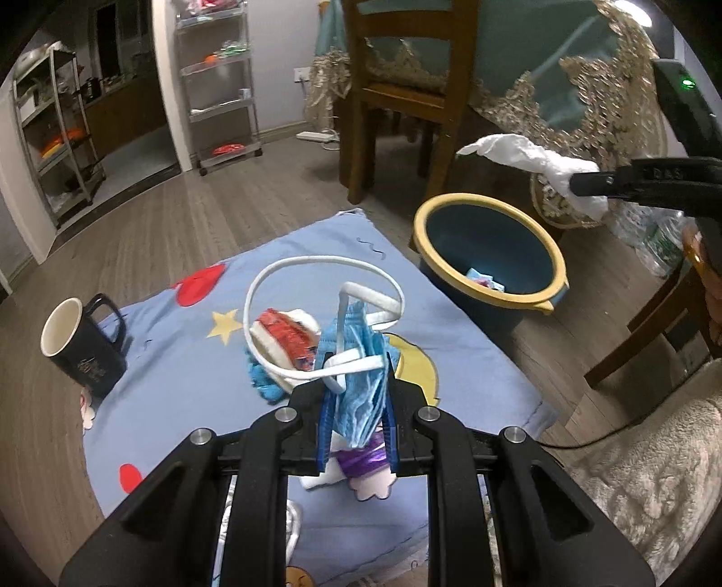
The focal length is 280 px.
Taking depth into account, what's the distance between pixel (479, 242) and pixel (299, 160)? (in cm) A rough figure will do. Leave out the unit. 99
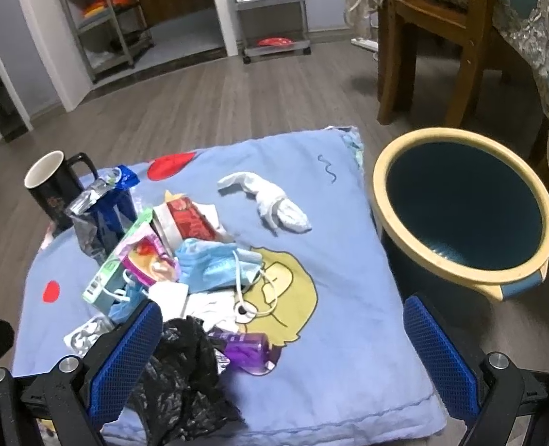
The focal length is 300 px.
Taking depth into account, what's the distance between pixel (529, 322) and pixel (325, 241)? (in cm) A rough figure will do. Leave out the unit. 49
